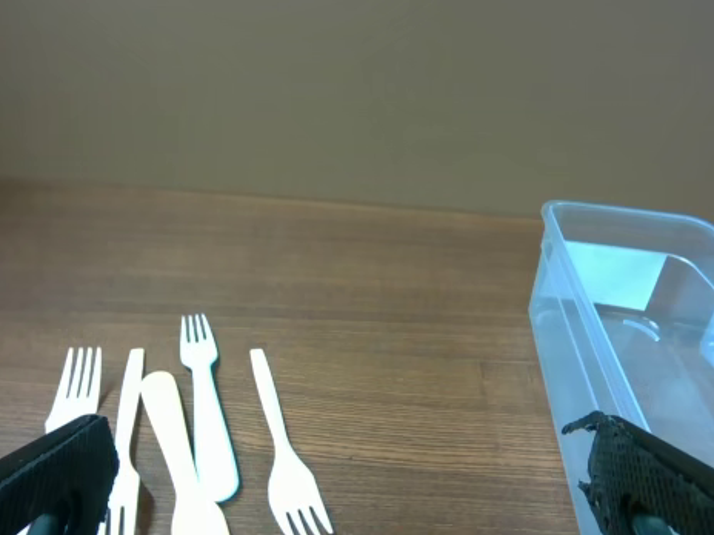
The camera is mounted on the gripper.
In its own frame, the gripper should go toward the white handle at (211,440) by 8.4 centimetres to the left and 15.0 centimetres down.
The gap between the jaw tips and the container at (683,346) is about 41.6 centimetres.
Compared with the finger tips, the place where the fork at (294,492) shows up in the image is lower.
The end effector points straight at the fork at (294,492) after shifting 3.2 centimetres to the left and 15.8 centimetres down.
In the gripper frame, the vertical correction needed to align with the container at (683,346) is 16.9 centimetres down.
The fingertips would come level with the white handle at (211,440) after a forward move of 14.6 centimetres.
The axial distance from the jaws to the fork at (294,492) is 11.6 centimetres.
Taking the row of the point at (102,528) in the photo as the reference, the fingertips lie above it.
